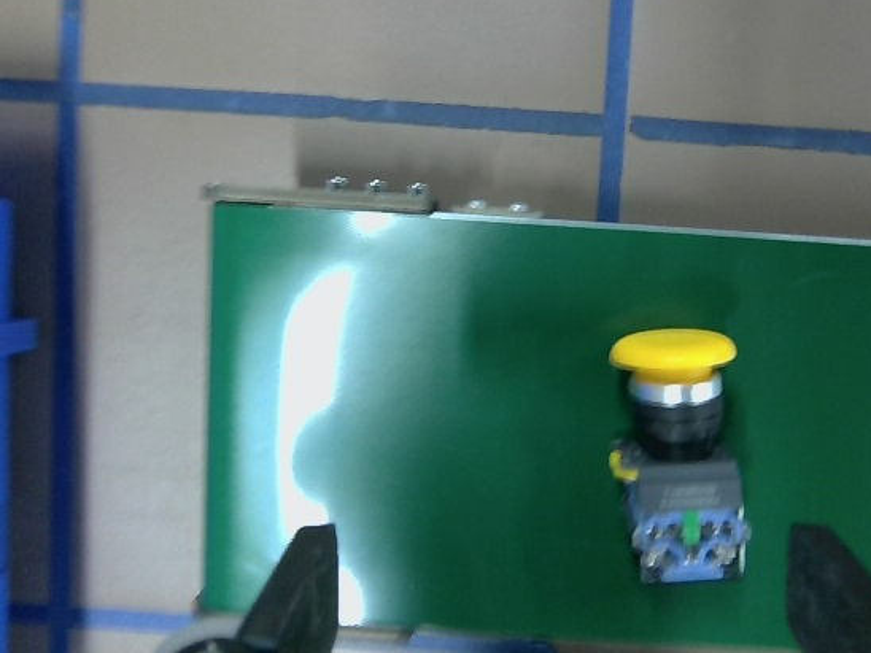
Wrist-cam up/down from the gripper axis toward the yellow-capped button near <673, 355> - Up
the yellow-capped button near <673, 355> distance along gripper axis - 9.4 cm
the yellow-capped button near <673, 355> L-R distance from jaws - 4.1 cm to the right
